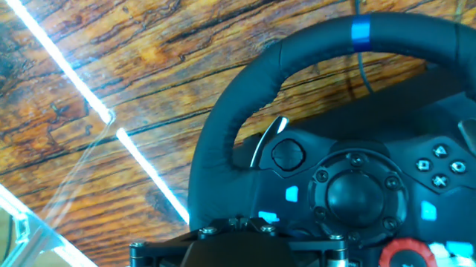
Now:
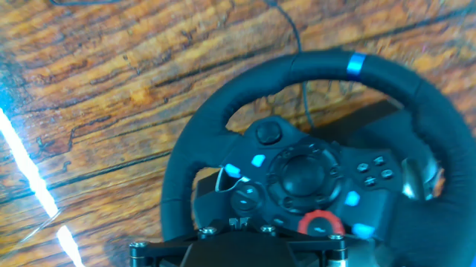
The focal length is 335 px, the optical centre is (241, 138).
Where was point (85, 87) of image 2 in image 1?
[87, 48]
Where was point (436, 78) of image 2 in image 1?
out of view
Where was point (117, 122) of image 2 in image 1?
[132, 85]
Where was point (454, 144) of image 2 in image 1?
out of view
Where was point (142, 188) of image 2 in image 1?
[172, 148]
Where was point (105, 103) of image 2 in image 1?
[113, 64]
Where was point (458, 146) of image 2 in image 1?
out of view
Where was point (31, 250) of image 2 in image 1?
[78, 199]
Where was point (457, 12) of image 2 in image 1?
out of view
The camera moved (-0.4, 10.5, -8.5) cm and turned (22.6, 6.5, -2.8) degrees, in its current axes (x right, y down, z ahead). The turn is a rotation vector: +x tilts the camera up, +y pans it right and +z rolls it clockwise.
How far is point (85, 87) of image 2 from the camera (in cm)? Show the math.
In image 1: (87, 48)
Lens distortion: small
Corrected for the turn = (87, 48) rotated by (-22.6, -6.5, 2.8) degrees = (45, 173)
Parallax in y = 173 - 87 = 86 px
Pixels from centre = 173 - 138 = 35 px
Depth = (focal length * move down - pixels from centre * move ahead) / parallax = (335 * 10.5 - 35 * (-8.5)) / 86 = (3517.5 - (-297.5)) / 86 = 3815 / 86 = 44.4 cm
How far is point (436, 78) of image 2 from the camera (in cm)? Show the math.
In image 1: out of view, so can't triangulate
Depth ≈ 43.0 cm
